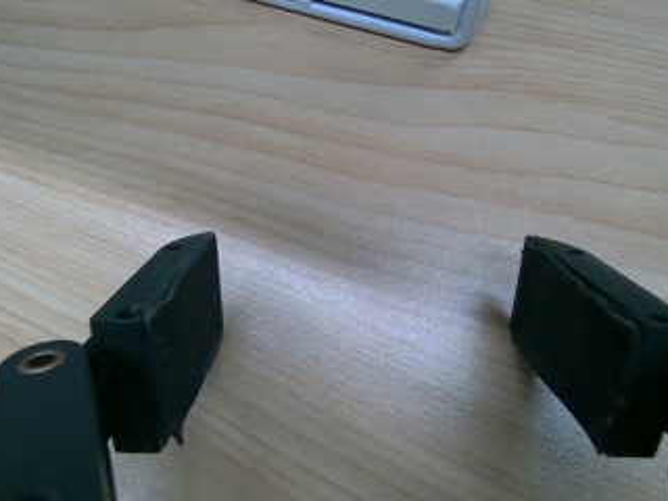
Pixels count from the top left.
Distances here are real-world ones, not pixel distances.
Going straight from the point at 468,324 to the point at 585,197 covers 5.3 centimetres.
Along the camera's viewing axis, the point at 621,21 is 16.1 centimetres out.
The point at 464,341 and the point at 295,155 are 6.8 centimetres apart.
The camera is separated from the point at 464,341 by 10.6 centimetres.
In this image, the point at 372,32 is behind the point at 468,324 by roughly 4.8 centimetres.
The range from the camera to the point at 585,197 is 12.6 centimetres.
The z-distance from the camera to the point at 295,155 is 13.1 centimetres.
